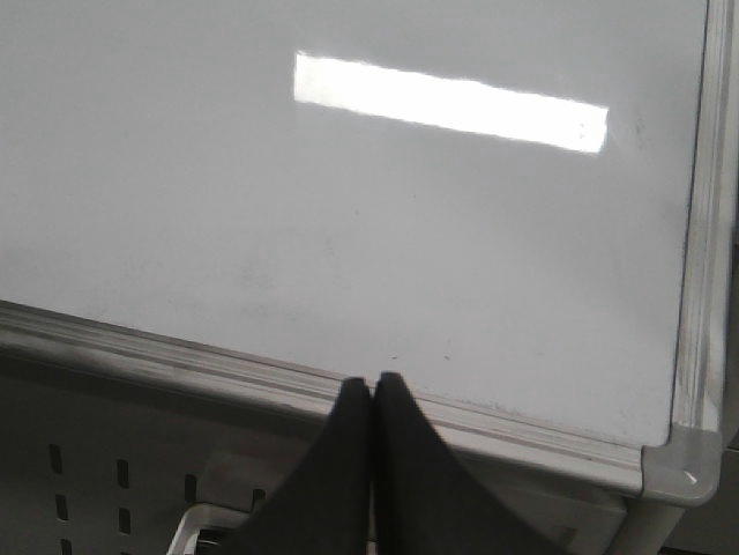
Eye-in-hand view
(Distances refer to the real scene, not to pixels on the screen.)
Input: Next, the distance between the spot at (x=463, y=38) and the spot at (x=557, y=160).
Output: Estimated: 2.9 in.
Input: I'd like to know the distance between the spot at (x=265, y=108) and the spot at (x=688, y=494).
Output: About 9.3 in.
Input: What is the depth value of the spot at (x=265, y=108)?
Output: About 10.2 in from the camera.
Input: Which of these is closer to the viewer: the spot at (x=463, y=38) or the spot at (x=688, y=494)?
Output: The spot at (x=688, y=494), by the look of it.
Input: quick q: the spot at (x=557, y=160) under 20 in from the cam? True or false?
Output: True
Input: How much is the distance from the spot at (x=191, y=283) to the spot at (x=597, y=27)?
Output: ~8.8 in
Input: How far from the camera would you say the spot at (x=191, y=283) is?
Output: About 9.5 in.
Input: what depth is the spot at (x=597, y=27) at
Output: The camera is 10.7 in from the spot at (x=597, y=27).
